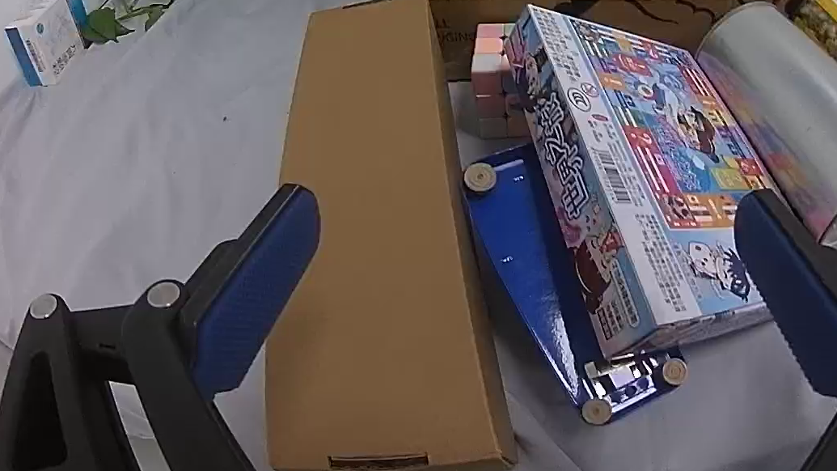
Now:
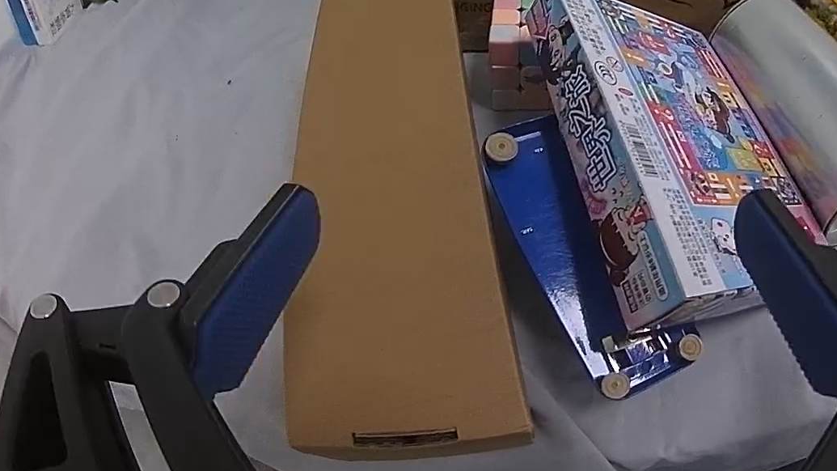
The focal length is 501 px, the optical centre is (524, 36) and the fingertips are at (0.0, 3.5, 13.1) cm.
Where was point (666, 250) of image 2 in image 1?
[637, 277]
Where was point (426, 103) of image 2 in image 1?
[401, 137]
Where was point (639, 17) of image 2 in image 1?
[619, 39]
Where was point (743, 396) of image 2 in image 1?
[735, 417]
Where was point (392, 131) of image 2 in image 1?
[369, 164]
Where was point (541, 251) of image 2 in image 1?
[521, 279]
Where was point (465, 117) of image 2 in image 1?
[440, 149]
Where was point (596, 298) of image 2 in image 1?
[577, 324]
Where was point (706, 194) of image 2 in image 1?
[684, 218]
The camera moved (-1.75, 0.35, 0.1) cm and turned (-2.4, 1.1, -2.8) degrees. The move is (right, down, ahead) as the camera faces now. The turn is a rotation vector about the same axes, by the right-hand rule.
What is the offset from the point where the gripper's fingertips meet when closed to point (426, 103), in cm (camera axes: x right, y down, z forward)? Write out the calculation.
In image 1: (401, 137)
Lens distortion: small
With the camera's turn undone = (401, 137) rotated by (2.4, -1.1, 2.8) degrees = (387, 109)
Parallax in x = 387 − 426 = -39 px
Pixels from centre = 387 − 524 = -137 px
Depth = (focal length × move right − pixels from centre × move ahead) ÷ parallax = (501 × (-1.75) − (-137) × 0.1) ÷ (-39) = (-876.75 − (-13.7)) ÷ (-39) = -863.05 ÷ (-39) = 22.1 cm
Right of the camera = (x − centre x) × depth ÷ focal length = (426 − 524) × 22.1 ÷ 501 = -4.3 cm
Down from the camera = (y − centre y) × depth ÷ focal length = (103 − 36) × 22.1 ÷ 501 = 3.0 cm
Offset = (right, down, depth) − fingertips = (-4.3, 3.0, 22.1) − (0.0, 3.5, 13.1) = (-4.3, -0.5, 9.0) cm
Between the fingers? no
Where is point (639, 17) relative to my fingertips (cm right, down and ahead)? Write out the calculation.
In image 1: (619, 39)
Lens distortion: small
With the camera's turn undone = (619, 39) rotated by (2.4, -1.1, 2.8) degrees = (609, 22)
Parallax in x = 609 − 639 = -30 px
Pixels from centre = 609 − 524 = 85 px
Depth = (focal length × move right − pixels from centre × move ahead) ÷ parallax = (501 × (-1.75) − 85 × 0.1) ÷ (-30) = (-876.75 − 8.5) ÷ (-30) = -885.25 ÷ (-30) = 29.5 cm
Right of the camera ≈ 6.9 cm
Down from the camera ≈ -1.2 cm
Offset = (right, down, depth) − fingertips = (6.9, -1.2, 29.5) − (0.0, 3.5, 13.1) = (6.9, -4.7, 16.4) cm
Between the fingers? no
